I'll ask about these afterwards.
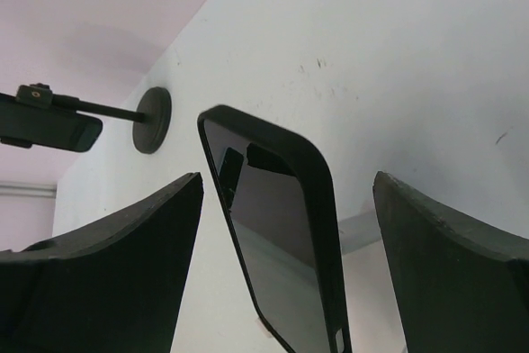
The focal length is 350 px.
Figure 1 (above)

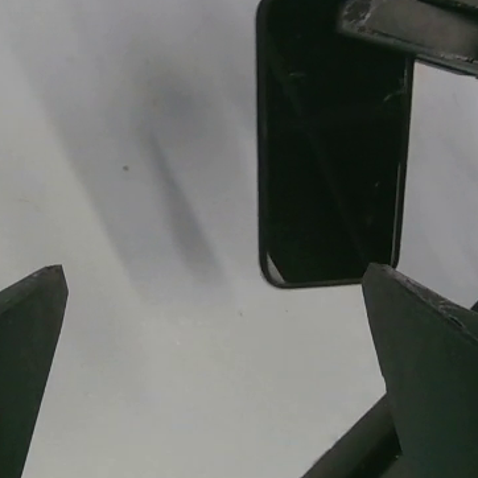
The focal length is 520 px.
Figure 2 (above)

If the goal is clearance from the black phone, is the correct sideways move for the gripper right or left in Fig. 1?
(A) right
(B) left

(A)

